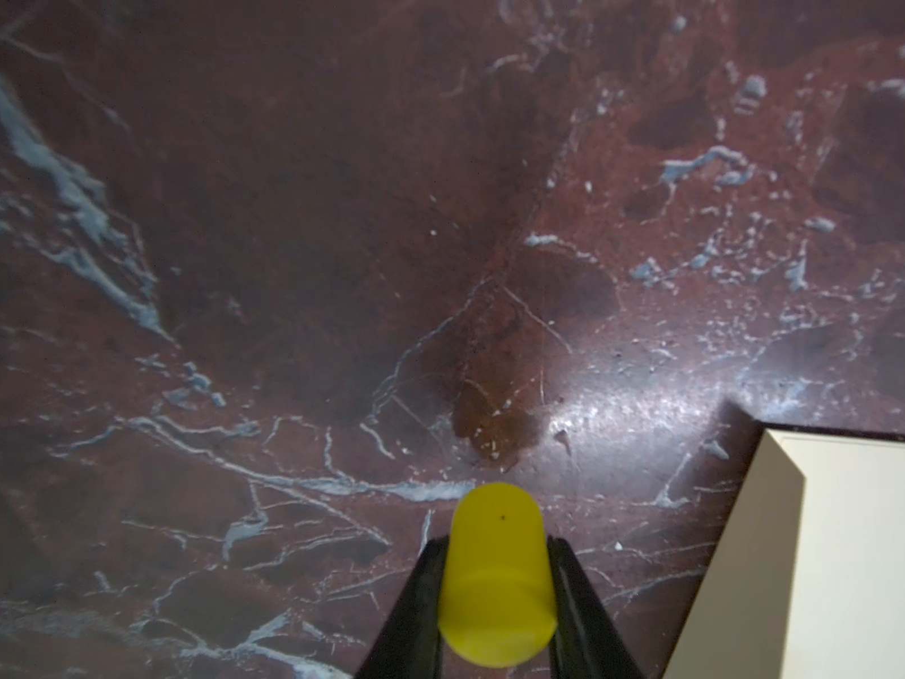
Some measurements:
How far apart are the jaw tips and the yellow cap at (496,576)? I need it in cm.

1.9cm

